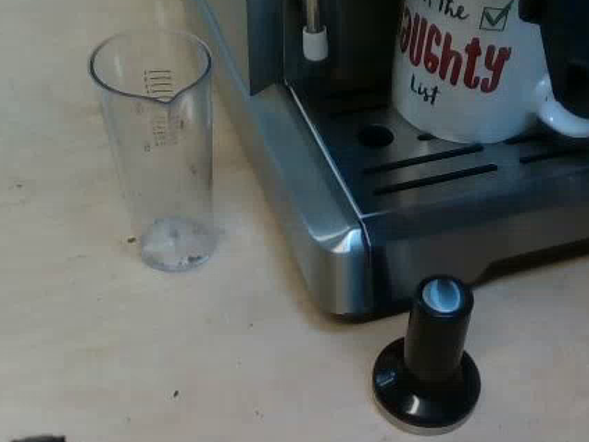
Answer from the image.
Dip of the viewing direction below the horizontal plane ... 44°
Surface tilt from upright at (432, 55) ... 2°
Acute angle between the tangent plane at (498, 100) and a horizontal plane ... 87°
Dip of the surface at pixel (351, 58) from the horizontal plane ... 88°
